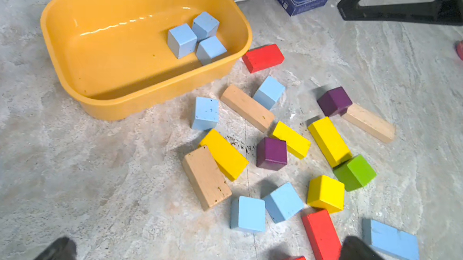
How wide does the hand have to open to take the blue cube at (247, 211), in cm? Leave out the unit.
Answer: 3.7
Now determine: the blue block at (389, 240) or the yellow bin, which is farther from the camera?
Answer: yellow bin
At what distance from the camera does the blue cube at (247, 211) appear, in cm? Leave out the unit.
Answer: 28.4
